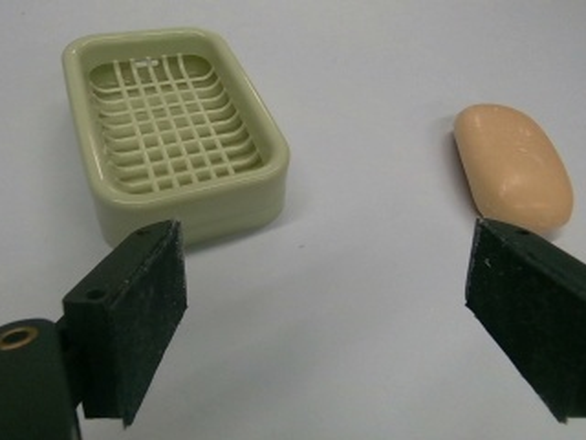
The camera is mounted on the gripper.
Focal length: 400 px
Farther one, the spot at pixel x=312, y=39 or the dish located at x=173, y=129?
=> The spot at pixel x=312, y=39
Farther one, the soap located at x=513, y=164 or the spot at pixel x=163, y=321?
=> The soap located at x=513, y=164
Farther one, the spot at pixel x=354, y=184 or the spot at pixel x=249, y=319?
=> The spot at pixel x=354, y=184
Farther one, the spot at pixel x=427, y=299 or the spot at pixel x=282, y=81?
=> The spot at pixel x=282, y=81
Estimate the camera's range to the spot at pixel x=332, y=231. Give it in meters.
=> Approximately 0.191m
How distant is the dish located at x=173, y=129 from the spot at pixel x=163, y=321 in meters?
=> Approximately 0.130m
